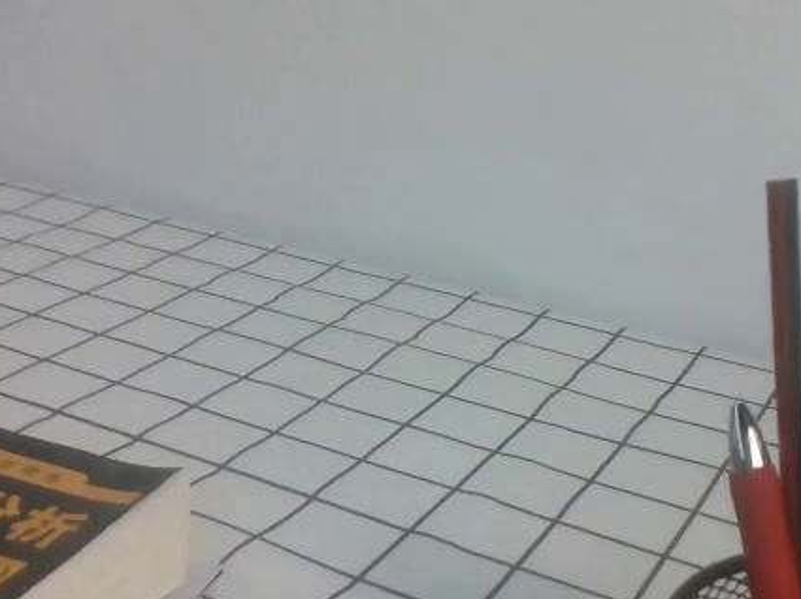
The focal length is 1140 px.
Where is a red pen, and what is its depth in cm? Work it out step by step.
Position in the image: (773, 573)
Edge pixels: (746, 565), (796, 555)
Apparent size = √((796 - 746)² + (565 - 555)²) = 51 px
Actual size ≈ 1.2 cm
Depth = focal length × actual size / apparent size = 1140 × 1.2 / 51 = 26.8 cm
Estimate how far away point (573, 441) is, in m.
0.552
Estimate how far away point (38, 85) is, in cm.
83.6
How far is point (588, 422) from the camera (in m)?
0.571
